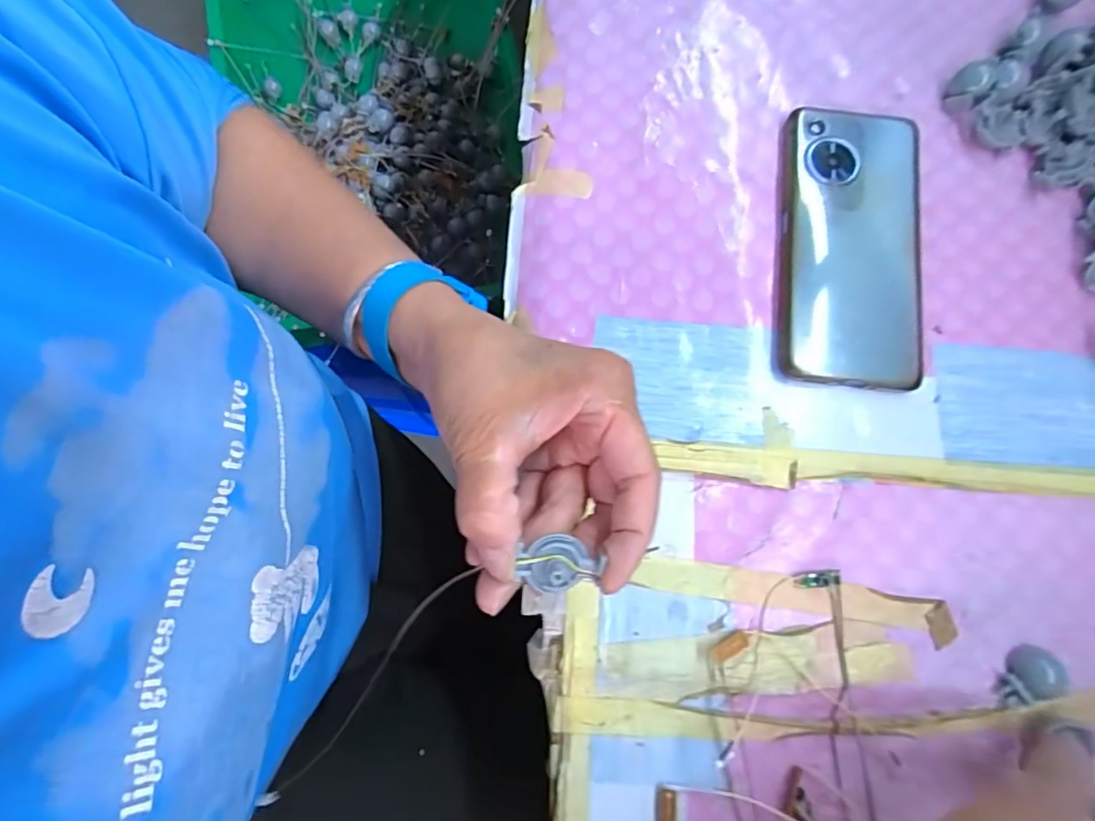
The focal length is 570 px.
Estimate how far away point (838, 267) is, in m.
0.322
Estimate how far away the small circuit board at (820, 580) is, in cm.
29.2
